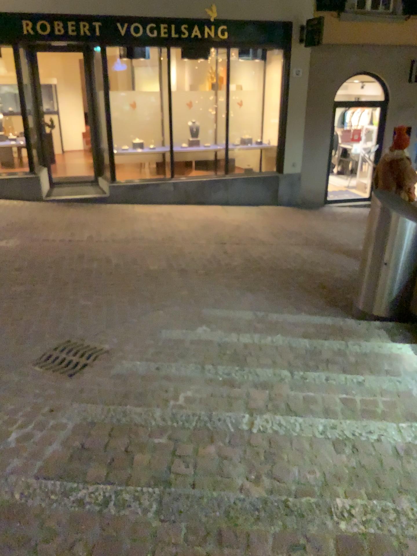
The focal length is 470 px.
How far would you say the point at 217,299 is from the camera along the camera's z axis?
457 centimetres

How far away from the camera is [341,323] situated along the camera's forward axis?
409 cm

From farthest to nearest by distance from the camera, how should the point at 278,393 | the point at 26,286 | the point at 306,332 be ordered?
the point at 26,286, the point at 306,332, the point at 278,393

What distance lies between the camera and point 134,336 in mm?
3611

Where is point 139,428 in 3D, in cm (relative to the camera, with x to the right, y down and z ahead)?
(-35, 79, 238)

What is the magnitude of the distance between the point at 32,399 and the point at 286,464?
58.0 inches

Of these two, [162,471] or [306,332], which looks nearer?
[162,471]

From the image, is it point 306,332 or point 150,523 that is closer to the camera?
point 150,523

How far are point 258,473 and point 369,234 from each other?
2.79 metres

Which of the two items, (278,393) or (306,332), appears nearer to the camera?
(278,393)

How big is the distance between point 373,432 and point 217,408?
0.81 metres

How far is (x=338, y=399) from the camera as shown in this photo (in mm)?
2654

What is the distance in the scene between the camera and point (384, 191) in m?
3.95

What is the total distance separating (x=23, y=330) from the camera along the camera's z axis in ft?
11.7

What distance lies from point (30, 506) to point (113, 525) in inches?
14.4

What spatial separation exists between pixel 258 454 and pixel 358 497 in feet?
1.56

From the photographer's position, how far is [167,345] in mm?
3477

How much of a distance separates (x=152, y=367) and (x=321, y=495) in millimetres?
1521

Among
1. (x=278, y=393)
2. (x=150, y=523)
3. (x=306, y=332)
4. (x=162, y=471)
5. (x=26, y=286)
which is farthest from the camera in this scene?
(x=26, y=286)

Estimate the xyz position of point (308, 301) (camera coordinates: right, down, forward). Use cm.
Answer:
(101, 30, 468)

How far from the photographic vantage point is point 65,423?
7.93 feet

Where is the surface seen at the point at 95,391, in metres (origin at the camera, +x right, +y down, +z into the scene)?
(-0.67, 0.71, 2.77)

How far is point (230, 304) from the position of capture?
4480 mm
